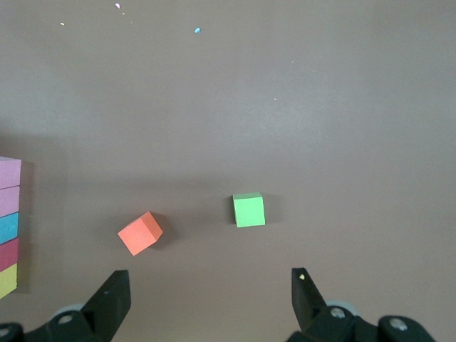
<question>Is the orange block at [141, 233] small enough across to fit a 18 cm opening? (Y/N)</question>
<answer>Y</answer>
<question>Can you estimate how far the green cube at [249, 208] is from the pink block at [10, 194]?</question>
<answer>52.1 cm</answer>
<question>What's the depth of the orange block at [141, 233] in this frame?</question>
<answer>57.9 cm</answer>
